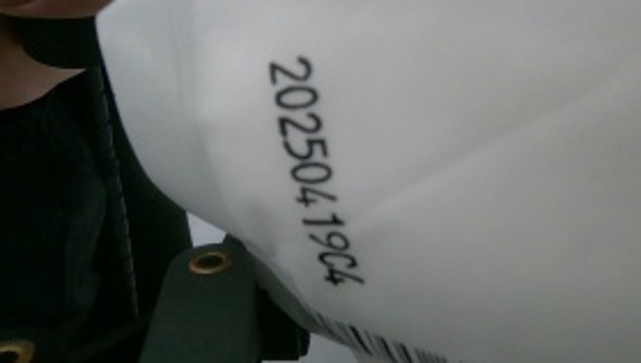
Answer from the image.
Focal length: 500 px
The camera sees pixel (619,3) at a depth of 2 inches.
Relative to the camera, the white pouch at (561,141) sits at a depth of 2 inches.
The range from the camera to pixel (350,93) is 2 inches.
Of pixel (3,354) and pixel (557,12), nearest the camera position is pixel (557,12).
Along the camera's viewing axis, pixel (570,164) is 2 inches out.
